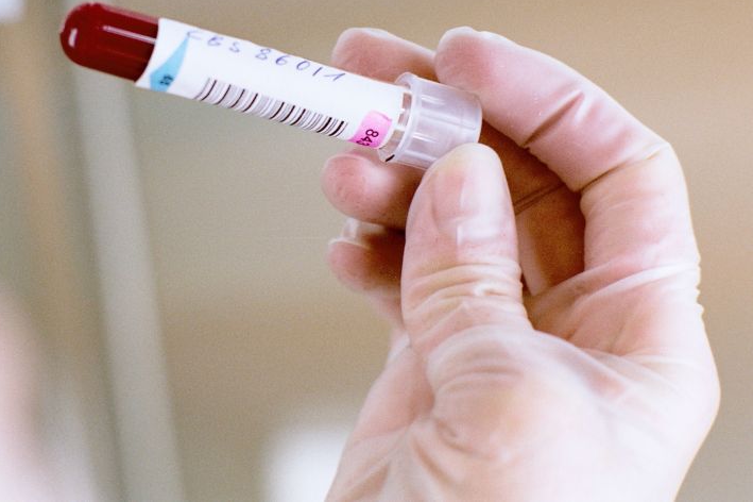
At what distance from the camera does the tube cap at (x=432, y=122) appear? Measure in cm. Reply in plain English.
The z-distance from the camera to the tube cap at (x=432, y=122) is 26.0 centimeters.
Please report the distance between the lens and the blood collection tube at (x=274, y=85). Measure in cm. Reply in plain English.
The distance from the camera to the blood collection tube at (x=274, y=85) is 24.0 centimeters.
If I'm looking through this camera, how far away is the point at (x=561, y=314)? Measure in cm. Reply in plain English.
The point at (x=561, y=314) sits 27.1 centimeters from the camera.
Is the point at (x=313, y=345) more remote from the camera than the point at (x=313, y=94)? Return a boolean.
true
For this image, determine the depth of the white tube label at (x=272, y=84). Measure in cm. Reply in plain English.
The white tube label at (x=272, y=84) sits 24.0 centimeters from the camera.
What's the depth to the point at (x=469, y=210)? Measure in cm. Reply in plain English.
From where the picture was taken, the point at (x=469, y=210) is about 25.2 centimeters away.
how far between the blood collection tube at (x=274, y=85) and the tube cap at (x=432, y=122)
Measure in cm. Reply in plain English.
The distance of the blood collection tube at (x=274, y=85) from the tube cap at (x=432, y=122) is about 3.7 centimeters.
